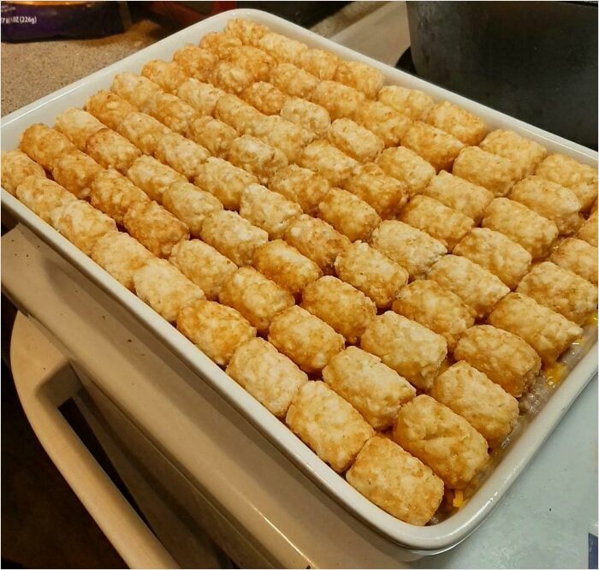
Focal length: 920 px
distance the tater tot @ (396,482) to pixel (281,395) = 4.6 cm
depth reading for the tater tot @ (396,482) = 27.8 cm
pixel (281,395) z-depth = 29.7 cm
